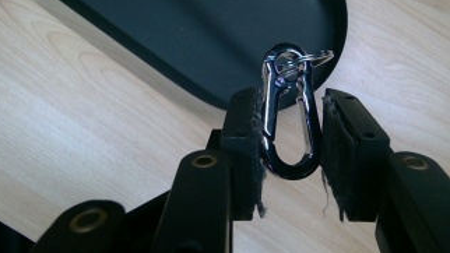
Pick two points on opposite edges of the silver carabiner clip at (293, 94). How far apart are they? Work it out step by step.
True size ≈ 3.9 cm
Edge pixels: (283, 177), (299, 48)
Size in the image = √((299 − 283)² + (177 − 48)²) = 130 px
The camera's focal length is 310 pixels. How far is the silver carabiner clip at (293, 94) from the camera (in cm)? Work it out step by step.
Depth = focal length × true size ÷ size in the image = 310 × 3.9 ÷ 130 = 9.3 cm
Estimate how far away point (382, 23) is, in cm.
27.9
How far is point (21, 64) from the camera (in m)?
0.240
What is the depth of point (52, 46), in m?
0.244
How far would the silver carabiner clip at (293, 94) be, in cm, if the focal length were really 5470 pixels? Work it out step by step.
Depth = focal length × true size ÷ size in the image = 5470 × 3.9 ÷ 130 = 164.1 cm
